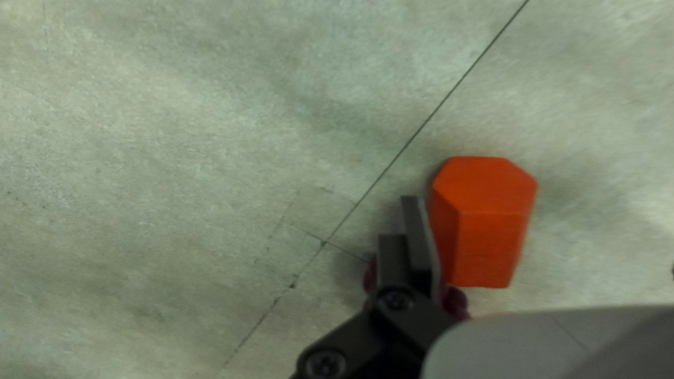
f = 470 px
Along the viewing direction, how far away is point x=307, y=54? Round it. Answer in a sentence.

Point x=307, y=54 has a depth from the camera of 17 centimeters.

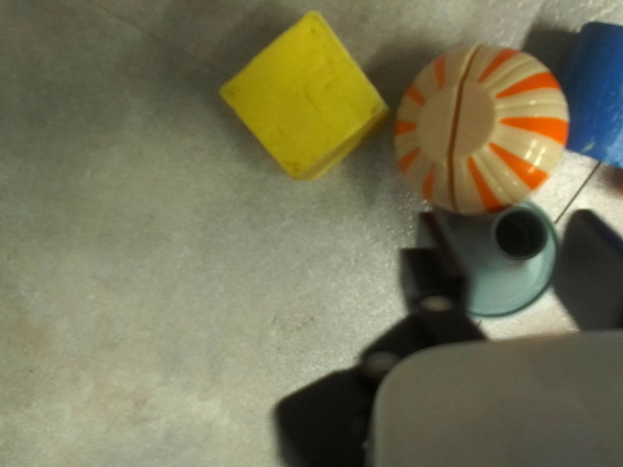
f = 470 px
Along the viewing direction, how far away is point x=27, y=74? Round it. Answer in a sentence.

Point x=27, y=74 has a depth from the camera of 18 centimeters.

